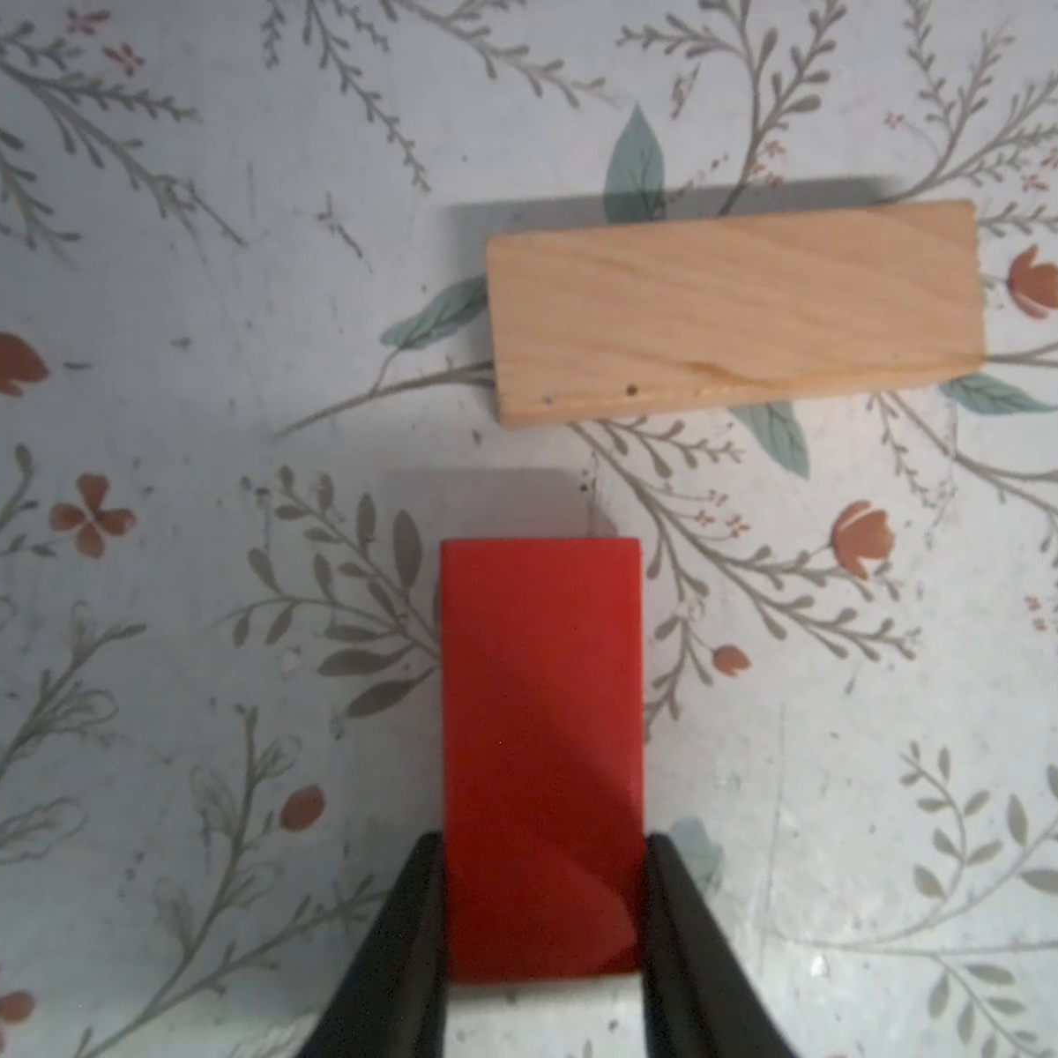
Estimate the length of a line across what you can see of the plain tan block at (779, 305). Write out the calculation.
True size ≈ 7.4 cm
Edges: (491, 333), (981, 286)
Size in the image = √((981 - 491)² + (333 - 286)²) = 492 px
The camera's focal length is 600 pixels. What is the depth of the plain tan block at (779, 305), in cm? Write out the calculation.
Depth = focal length · true size / size in the image = 600 · 7.4 / 492 = 9.0 cm
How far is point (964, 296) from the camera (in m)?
0.090
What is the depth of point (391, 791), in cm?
9.8
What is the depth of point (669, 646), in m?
0.101
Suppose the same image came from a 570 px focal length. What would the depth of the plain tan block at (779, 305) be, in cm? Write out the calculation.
Depth = focal length · true size / size in the image = 570 · 7.4 / 492 = 8.6 cm
